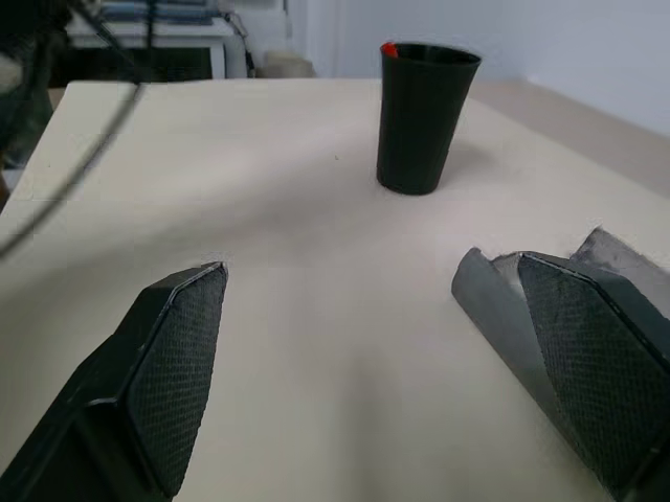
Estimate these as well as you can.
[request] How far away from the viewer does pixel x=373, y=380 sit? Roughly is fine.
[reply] 21 centimetres
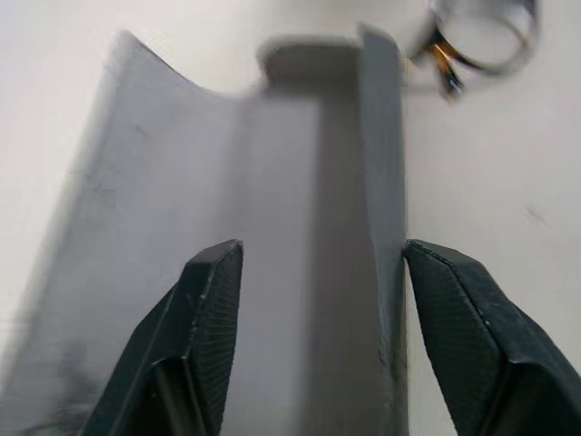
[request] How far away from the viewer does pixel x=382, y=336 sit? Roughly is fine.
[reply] 9 centimetres
